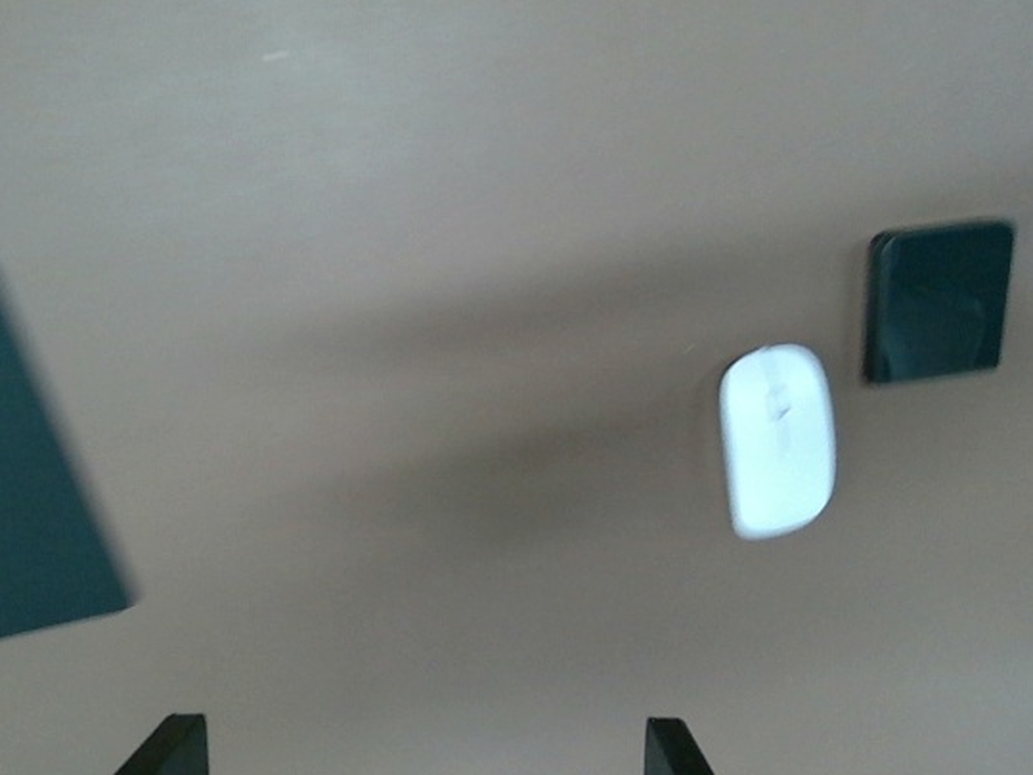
measured depth of the mouse @ 777,442:
417 millimeters
the mouse @ 777,442 grip opening:
64 millimeters
